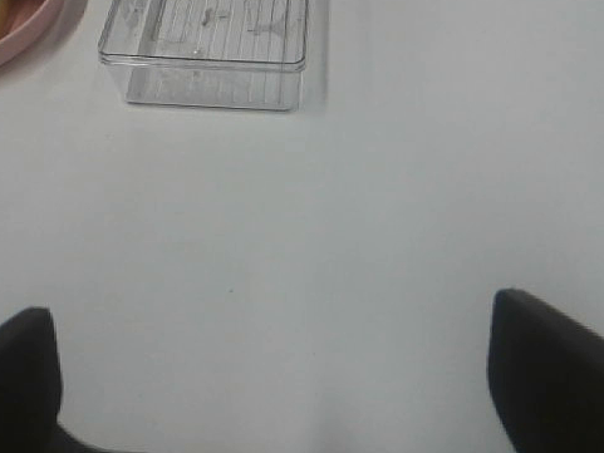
camera depth of the spot at column 113, row 94 (cm)	42.1
which nearer the spot at column 325, row 291 or the spot at column 501, row 351	spot at column 501, row 351
the spot at column 131, row 409 depth from viewpoint (cm)	31.7
measured distance the spot at column 501, row 351 to the spot at column 75, row 5 (cm)	44.5
the spot at column 75, row 5 range from camera (cm)	46.3
